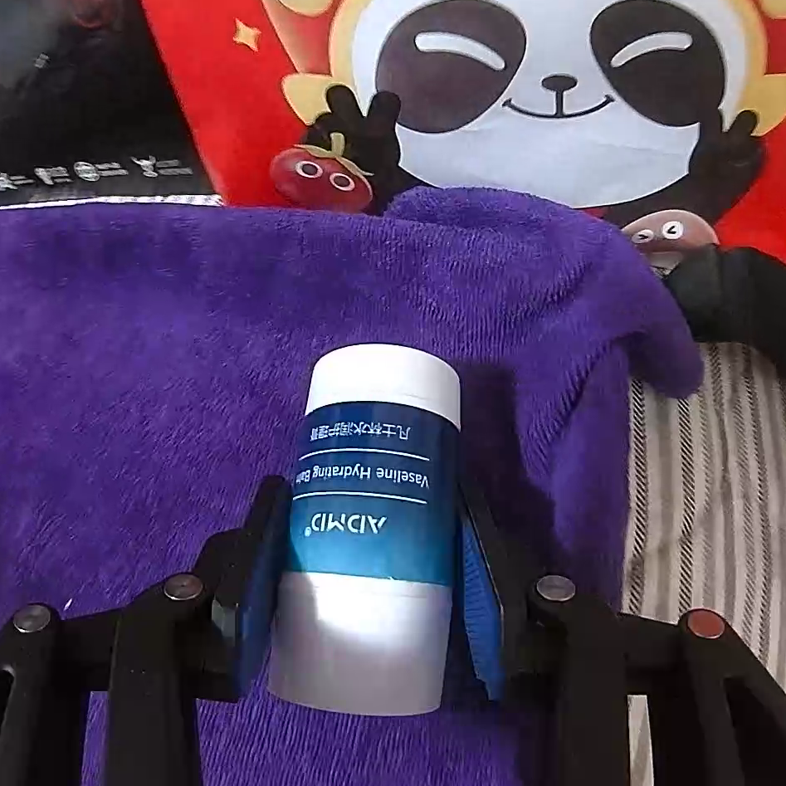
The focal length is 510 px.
(1) Before I do anything, I need to know how wide the blue label is. Use a full sentence.
Solution: The blue label is approximately 3.4 cm in width.
(2) Depth reading at the black strap at <712, 293>? Use a full sentence.
Solution: In camera coordinates, the black strap at <712, 293> has a depth of 13.0 cm.
(3) The purple cloth at <38, 401> and the black strap at <712, 293>: distance? Reply in plain English.
Solution: Straight-line distance, the purple cloth at <38, 401> to the black strap at <712, 293>: 22.5 cm.
(4) Give me the direct distance from the red panda bag at <624, 8> to the blue label at <375, 469>. Use a full sentence.
Solution: Measured point to point, the red panda bag at <624, 8> and the blue label at <375, 469> are 12.0 cm apart.
